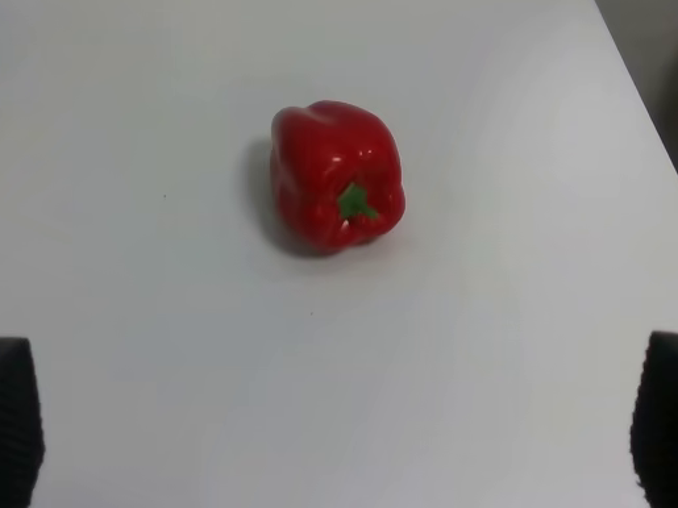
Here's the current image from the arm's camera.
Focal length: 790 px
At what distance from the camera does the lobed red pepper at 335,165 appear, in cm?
41.5 cm.
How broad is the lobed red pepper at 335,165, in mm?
72 mm
